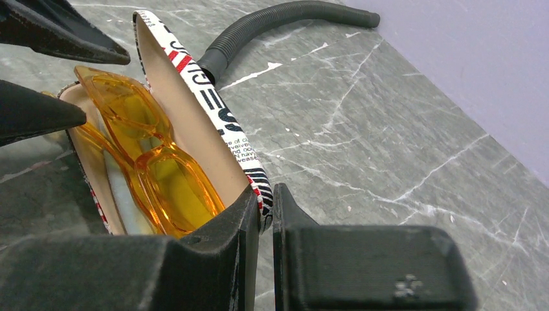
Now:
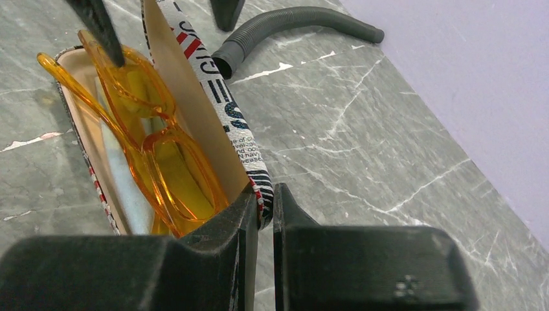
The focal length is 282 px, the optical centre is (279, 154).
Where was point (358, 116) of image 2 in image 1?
[357, 105]
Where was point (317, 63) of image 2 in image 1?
[309, 58]
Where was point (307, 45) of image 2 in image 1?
[297, 40]
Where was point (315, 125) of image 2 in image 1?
[310, 120]
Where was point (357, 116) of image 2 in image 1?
[356, 106]
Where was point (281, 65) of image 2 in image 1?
[270, 65]
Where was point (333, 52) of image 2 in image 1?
[325, 44]
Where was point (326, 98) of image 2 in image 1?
[320, 91]
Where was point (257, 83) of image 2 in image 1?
[246, 86]
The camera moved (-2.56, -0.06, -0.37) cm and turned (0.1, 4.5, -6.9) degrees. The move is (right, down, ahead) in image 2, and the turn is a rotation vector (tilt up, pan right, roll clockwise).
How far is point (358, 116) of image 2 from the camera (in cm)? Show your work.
Match in image 1: (357, 105)
Lens distortion: small
Corrected for the turn = (357, 105) rotated by (-0.1, -4.5, 6.9) degrees = (339, 115)
Parallax in x = 339 − 358 = -19 px
Pixels from centre = 339 − 279 = 60 px
Depth = (focal length × move right − pixels from centre × move ahead) ÷ parallax = (282 × (-2.56) − 60 × (-0.37)) ÷ (-19) = (-721.92 − (-22.2)) ÷ (-19) = -699.72 ÷ (-19) = 36.8 cm
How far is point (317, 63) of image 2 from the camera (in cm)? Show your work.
Match in image 1: (309, 58)
Lens distortion: small
Corrected for the turn = (309, 58) rotated by (-0.1, -4.5, 6.9) degrees = (298, 62)
Parallax in x = 298 − 317 = -19 px
Pixels from centre = 298 − 279 = 19 px
Depth = (focal length × move right − pixels from centre × move ahead) ÷ parallax = (282 × (-2.56) − 19 × (-0.37)) ÷ (-19) = (-721.92 − (-7.03)) ÷ (-19) = -714.89 ÷ (-19) = 37.6 cm
